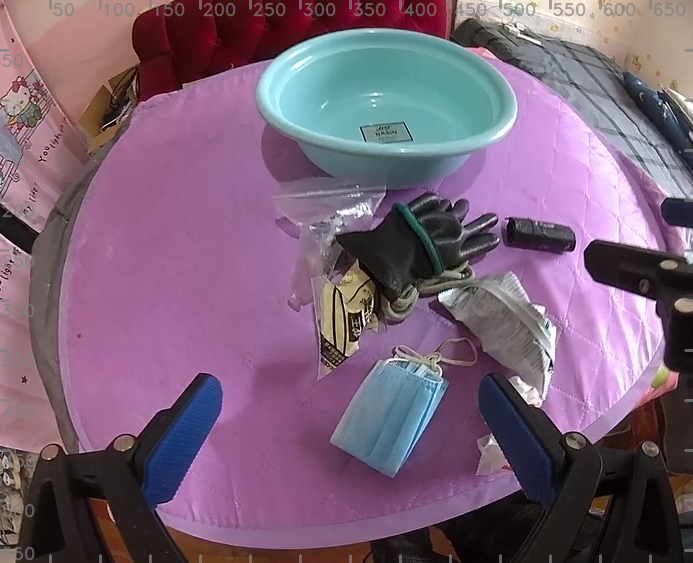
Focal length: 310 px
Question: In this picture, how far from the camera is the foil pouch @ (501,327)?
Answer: 218 mm

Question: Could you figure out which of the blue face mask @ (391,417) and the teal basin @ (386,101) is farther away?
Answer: the teal basin

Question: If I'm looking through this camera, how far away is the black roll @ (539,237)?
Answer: 255 mm

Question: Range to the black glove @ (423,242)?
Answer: 207 mm

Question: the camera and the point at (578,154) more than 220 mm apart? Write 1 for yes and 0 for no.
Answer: 1

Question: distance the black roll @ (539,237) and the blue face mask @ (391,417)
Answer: 216 mm

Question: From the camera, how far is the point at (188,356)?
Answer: 250 mm

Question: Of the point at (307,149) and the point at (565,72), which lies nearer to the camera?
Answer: the point at (307,149)

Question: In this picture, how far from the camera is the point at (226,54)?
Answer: 860 mm

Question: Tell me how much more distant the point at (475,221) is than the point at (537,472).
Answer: 187 mm

